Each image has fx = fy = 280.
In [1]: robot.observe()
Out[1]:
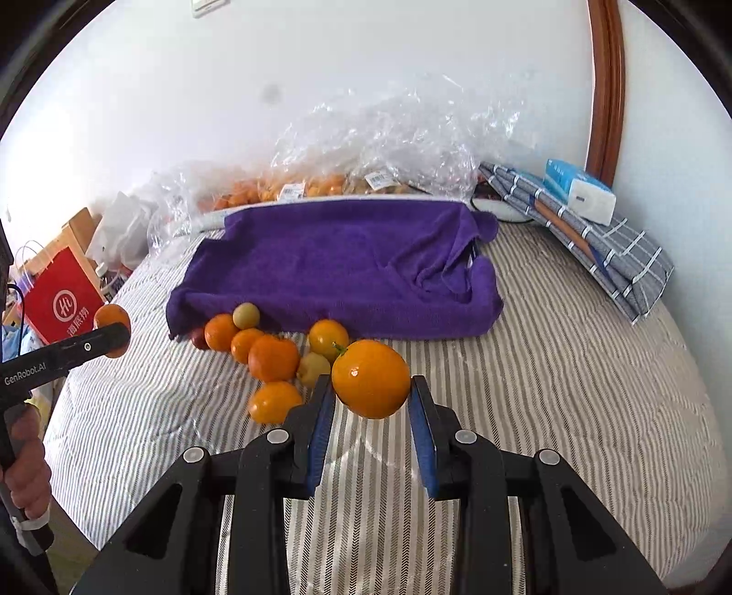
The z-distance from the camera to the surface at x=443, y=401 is 21cm.
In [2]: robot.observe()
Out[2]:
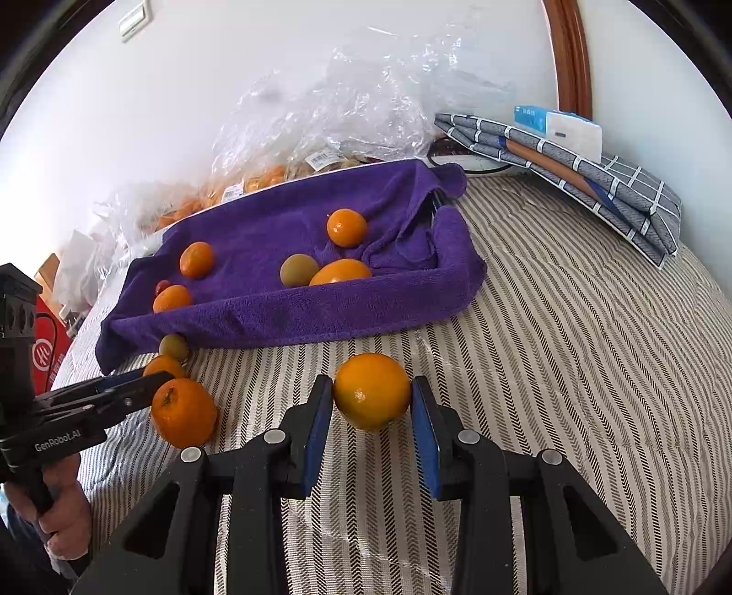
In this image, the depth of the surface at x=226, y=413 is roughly 15cm.
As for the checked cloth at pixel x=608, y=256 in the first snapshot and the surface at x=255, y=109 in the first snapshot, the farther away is the surface at x=255, y=109 in the first snapshot.
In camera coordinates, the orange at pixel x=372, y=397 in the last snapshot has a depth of 11cm.
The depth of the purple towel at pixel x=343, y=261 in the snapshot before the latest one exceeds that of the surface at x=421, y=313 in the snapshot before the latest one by 10cm.
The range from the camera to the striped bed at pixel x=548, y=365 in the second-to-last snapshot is 21cm.
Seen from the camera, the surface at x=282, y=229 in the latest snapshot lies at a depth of 28cm.
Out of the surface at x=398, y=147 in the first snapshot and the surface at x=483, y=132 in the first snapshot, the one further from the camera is the surface at x=398, y=147 in the first snapshot.
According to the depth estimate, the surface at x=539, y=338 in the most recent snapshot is 14cm from the camera.
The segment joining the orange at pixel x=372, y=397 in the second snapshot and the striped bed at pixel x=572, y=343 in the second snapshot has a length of 12cm.
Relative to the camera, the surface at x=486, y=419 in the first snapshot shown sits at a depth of 19cm.
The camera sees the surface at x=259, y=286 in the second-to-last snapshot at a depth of 31cm.
